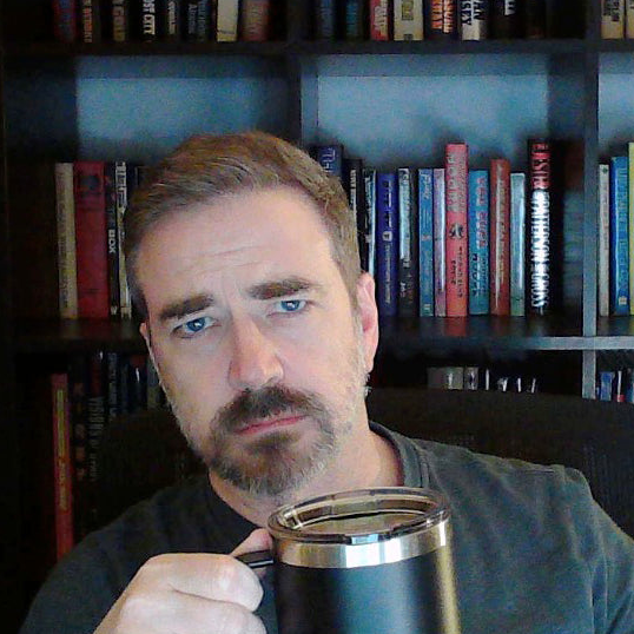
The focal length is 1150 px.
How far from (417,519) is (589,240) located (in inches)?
43.7

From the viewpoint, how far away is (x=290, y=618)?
0.71m

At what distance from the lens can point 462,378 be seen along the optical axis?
1.90 m

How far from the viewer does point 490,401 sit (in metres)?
1.35

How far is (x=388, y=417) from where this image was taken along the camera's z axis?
1.35 metres

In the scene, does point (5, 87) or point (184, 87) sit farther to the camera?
point (184, 87)

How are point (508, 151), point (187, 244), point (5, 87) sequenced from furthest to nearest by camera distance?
1. point (508, 151)
2. point (5, 87)
3. point (187, 244)

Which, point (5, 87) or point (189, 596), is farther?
point (5, 87)

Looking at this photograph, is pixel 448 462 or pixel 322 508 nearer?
pixel 322 508

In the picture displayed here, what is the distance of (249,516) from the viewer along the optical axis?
1.18m

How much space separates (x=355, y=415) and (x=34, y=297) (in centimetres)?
87

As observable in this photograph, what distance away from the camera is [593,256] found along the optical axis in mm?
1740

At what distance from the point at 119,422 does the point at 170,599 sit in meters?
0.59

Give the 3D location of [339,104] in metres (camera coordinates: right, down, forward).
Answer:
(0.04, -0.38, 2.08)

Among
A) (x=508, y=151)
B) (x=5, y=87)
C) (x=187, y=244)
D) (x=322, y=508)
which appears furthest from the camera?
(x=508, y=151)

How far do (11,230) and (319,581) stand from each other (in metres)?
1.19

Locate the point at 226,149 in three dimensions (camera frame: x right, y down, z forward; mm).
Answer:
(-92, -172, 1189)

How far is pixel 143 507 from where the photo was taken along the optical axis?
1227 mm

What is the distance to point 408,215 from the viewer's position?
187cm

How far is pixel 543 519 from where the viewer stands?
1144 millimetres

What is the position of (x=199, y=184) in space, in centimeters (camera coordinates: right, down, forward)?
(-12, -13, 116)

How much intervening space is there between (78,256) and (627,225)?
35.3 inches

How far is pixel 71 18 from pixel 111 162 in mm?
239
